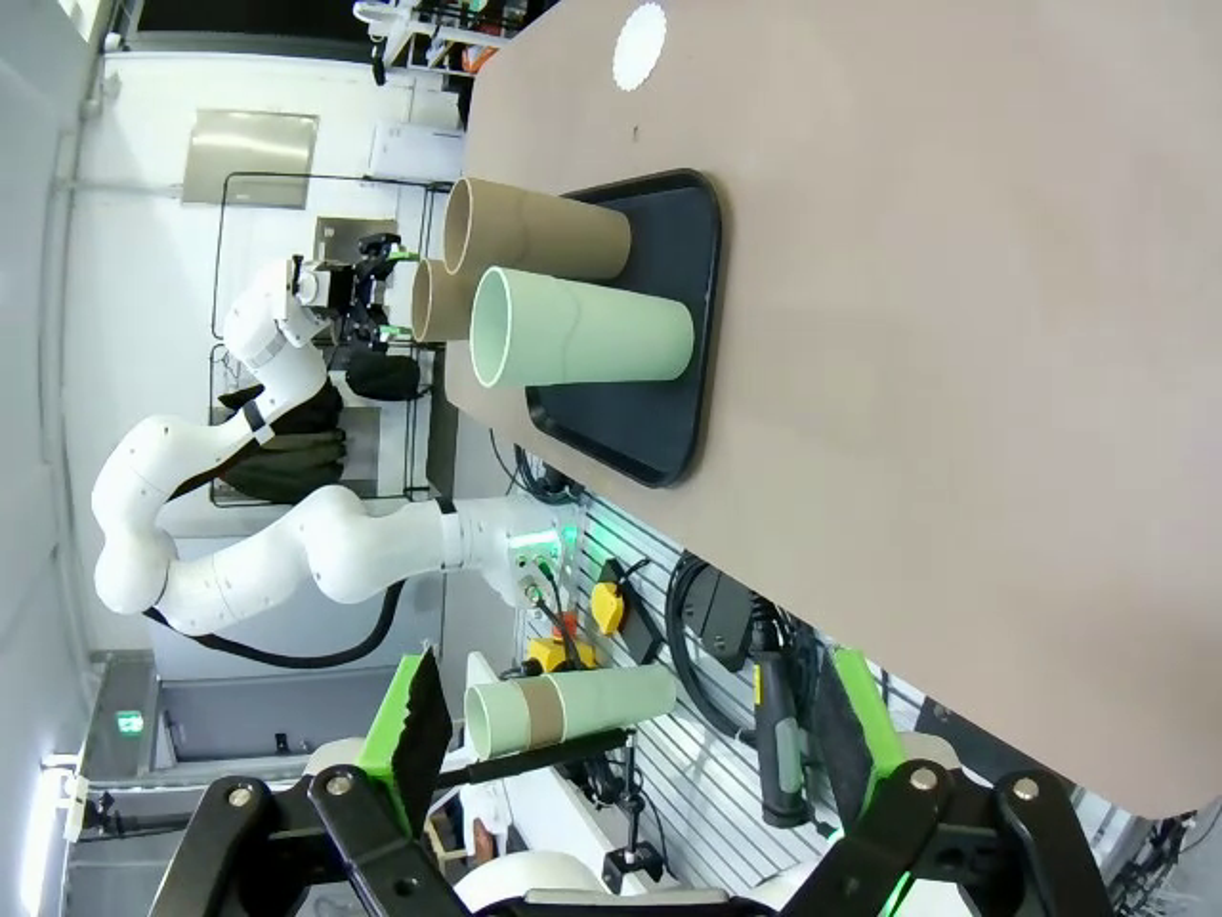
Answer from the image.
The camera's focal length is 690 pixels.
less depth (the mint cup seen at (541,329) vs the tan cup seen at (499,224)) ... The mint cup.
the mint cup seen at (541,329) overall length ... 6.8in.
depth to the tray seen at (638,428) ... 24.1in.
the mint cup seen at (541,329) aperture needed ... 2.8in.
